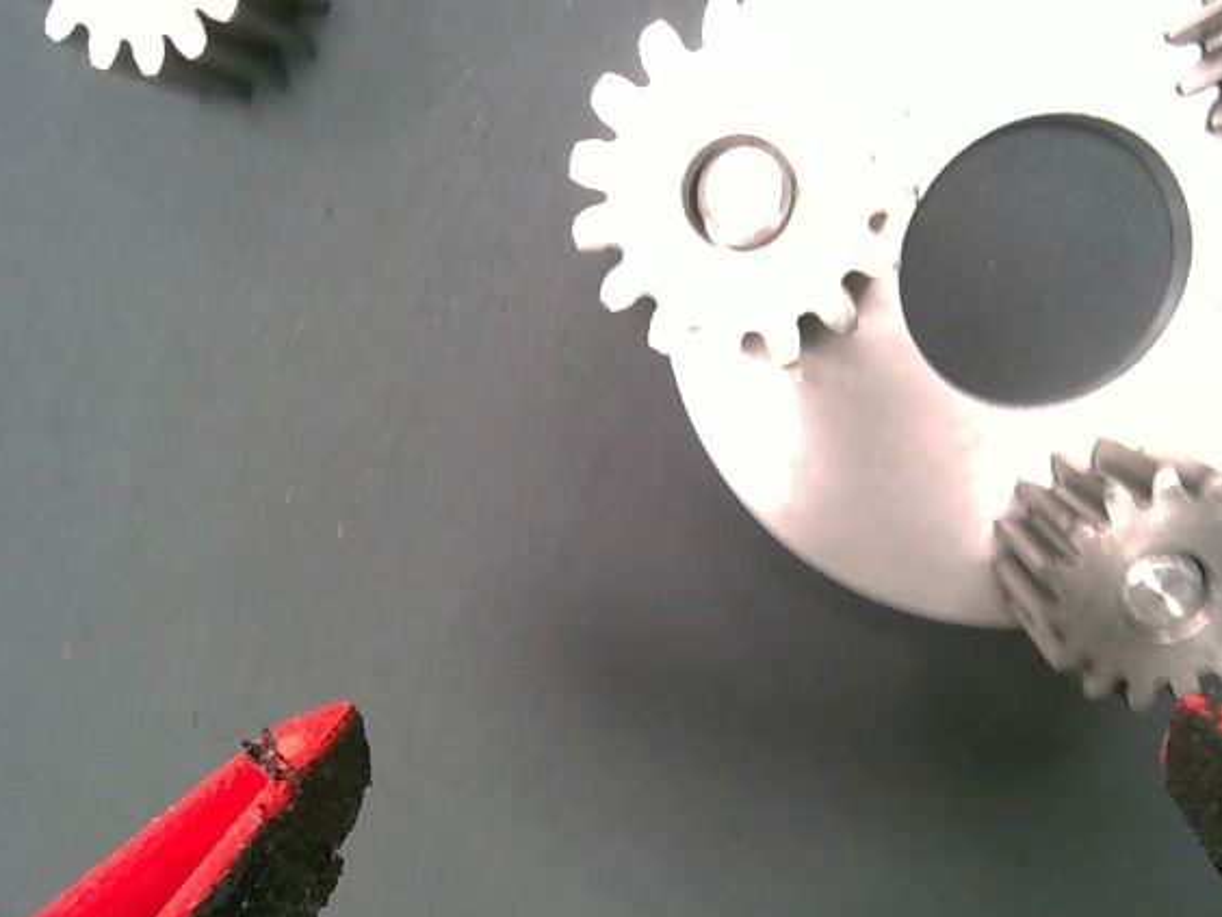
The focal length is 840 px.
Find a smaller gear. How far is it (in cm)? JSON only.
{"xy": [1140, 564], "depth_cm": 13.2}
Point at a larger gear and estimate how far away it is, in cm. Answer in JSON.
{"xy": [739, 174], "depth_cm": 12.0}
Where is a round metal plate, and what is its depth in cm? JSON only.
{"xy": [869, 465], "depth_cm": 15.7}
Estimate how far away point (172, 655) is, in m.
0.193
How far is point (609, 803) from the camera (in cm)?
19.9
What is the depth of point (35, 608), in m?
0.191
